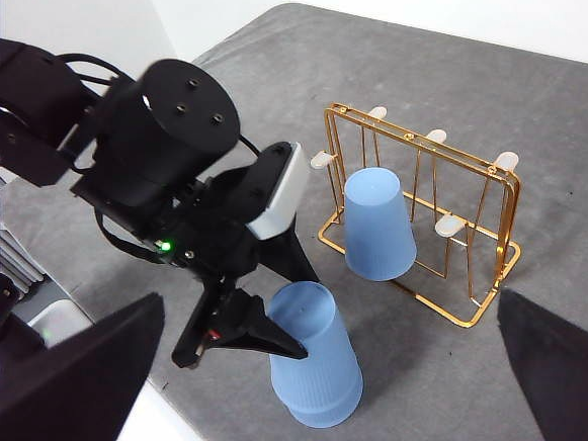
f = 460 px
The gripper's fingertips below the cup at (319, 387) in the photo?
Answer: No.
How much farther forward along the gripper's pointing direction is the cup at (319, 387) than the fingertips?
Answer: Something like 19 cm.
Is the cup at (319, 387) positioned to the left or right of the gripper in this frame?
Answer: Left for the cup at (319, 387).
